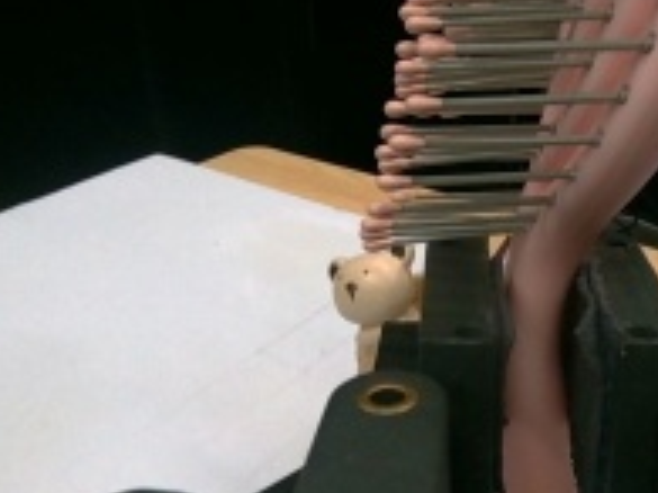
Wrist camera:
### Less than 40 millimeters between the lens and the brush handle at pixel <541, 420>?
no

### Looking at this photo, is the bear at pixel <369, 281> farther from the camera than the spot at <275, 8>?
no

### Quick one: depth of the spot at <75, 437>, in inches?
13.2 inches from the camera.

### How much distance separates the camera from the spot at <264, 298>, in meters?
Maybe 0.426 meters.

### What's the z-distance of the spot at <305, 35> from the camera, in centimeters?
Depth: 147.0 centimeters.

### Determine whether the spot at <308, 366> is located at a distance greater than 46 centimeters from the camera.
no

